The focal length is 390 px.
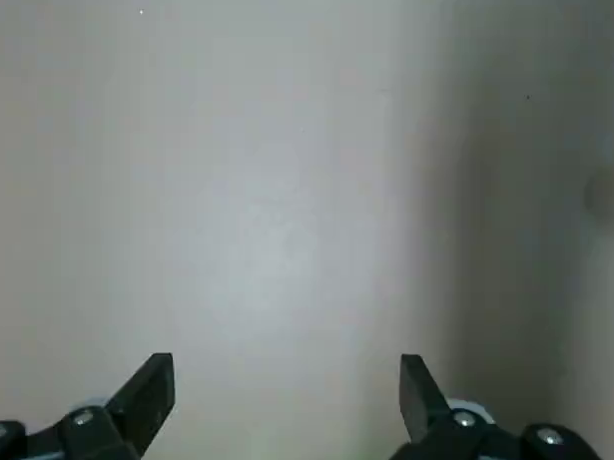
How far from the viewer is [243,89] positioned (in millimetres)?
546

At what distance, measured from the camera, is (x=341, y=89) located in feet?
1.739

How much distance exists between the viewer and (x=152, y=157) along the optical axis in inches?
22.80

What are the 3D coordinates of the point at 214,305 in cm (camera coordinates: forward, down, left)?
(61.1, 12.0, 14.7)

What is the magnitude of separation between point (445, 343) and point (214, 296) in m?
0.362

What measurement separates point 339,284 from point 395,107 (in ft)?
0.869

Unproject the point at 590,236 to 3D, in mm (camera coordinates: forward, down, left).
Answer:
(527, 10, -391)

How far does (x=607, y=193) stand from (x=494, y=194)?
0.481ft

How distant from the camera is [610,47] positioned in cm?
48.3

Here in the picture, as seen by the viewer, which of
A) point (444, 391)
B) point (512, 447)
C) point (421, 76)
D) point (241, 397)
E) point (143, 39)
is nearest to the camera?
point (512, 447)

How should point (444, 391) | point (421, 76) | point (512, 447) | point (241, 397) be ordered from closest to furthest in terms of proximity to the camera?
point (512, 447) → point (421, 76) → point (444, 391) → point (241, 397)

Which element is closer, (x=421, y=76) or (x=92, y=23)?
(x=421, y=76)

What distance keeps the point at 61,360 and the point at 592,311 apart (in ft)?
2.782

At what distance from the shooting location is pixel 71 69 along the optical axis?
57.0cm

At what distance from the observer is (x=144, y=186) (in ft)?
1.931

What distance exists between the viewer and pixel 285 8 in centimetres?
52.0

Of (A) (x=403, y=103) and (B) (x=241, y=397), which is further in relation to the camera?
(B) (x=241, y=397)

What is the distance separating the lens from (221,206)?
0.580 m

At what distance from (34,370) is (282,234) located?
0.511 metres

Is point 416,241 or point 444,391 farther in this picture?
point 444,391

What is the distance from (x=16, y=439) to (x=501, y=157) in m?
0.564

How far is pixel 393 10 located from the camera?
1.656 feet

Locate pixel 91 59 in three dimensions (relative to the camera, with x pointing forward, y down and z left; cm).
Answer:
(56.4, -24.9, 31.4)
